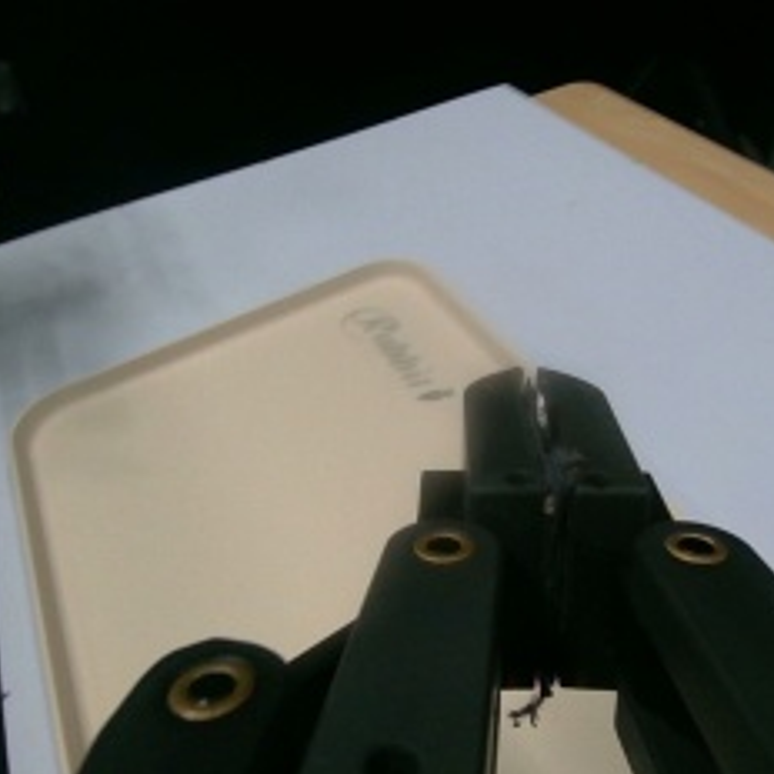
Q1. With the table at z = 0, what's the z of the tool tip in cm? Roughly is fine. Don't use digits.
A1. twenty centimetres

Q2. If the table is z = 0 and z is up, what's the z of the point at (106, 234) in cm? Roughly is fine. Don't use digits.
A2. zero centimetres

